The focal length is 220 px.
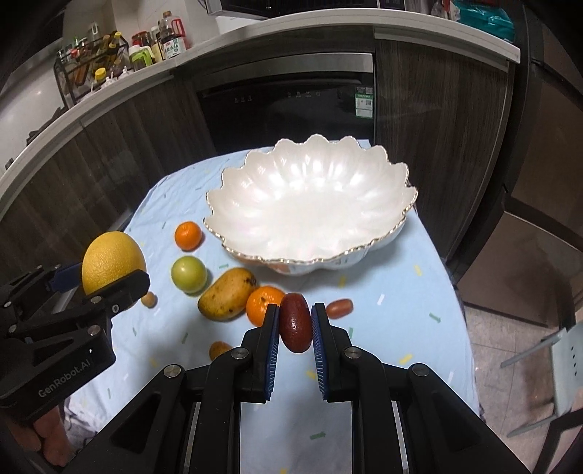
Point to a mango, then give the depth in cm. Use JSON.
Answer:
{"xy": [226, 298], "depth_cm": 23.0}

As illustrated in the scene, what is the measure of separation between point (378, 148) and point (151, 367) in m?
0.450

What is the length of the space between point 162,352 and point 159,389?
0.741 feet

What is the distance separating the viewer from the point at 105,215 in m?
0.489

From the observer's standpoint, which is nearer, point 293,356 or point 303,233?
point 293,356

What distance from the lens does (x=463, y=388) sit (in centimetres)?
14.5

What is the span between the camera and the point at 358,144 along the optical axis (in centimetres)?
33.9

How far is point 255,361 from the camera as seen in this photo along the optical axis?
0.072m

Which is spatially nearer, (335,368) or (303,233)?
(335,368)

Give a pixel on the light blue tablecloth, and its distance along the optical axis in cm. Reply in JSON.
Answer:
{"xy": [400, 328], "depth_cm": 20.7}

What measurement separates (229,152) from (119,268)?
30.36 inches

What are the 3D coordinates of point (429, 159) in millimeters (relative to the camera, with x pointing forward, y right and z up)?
(466, 345, 236)

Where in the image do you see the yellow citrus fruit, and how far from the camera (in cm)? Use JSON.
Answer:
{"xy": [113, 255], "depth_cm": 11.0}

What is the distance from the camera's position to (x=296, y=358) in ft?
0.680

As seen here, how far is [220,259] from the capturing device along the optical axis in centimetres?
30.9

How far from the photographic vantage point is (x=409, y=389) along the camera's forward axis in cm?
5.6

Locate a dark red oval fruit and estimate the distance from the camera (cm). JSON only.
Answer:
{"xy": [295, 322], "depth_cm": 10.6}

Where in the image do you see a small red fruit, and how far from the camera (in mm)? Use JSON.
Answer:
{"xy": [339, 308], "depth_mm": 224}

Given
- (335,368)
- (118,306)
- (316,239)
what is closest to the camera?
(335,368)

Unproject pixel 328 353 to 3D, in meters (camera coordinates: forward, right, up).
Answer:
(0.076, 0.012, -0.037)

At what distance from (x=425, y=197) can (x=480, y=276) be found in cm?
29.9

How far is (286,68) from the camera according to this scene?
0.432 meters

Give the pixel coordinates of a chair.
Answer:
(568,364)
